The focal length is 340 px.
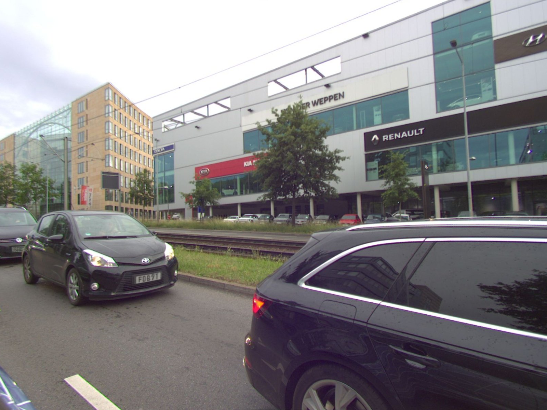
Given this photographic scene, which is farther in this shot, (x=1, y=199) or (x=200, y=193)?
(x=1, y=199)

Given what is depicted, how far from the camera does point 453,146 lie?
31.6m

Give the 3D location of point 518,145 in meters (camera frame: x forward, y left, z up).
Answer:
(28.54, -20.18, 4.76)

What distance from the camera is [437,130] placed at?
32.3m

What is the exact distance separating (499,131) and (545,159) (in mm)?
3977

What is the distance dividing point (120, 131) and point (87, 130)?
23.4ft

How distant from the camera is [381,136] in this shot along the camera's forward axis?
35624 mm

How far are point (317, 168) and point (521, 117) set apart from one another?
55.7ft

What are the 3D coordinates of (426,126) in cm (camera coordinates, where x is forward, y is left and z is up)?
(3278, -1456, 724)

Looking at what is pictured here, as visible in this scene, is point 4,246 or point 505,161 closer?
point 4,246

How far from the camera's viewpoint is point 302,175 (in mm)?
27575

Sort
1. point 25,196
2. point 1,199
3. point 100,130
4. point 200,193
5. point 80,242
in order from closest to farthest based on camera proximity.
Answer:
1. point 80,242
2. point 200,193
3. point 25,196
4. point 100,130
5. point 1,199

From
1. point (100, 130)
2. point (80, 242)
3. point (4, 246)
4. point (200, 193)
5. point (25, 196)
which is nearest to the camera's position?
point (80, 242)

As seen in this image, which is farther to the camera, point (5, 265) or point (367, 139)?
point (367, 139)

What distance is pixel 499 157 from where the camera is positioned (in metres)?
29.4

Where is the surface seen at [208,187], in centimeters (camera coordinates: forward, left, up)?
(3781, 726, 194)

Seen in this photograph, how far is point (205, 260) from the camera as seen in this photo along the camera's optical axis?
917cm

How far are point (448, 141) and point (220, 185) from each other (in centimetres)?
3040

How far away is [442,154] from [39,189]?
87.7m

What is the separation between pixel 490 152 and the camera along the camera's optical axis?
97.6ft

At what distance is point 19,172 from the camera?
6315 cm

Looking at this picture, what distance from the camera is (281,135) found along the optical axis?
28393mm

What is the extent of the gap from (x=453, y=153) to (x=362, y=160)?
860 centimetres
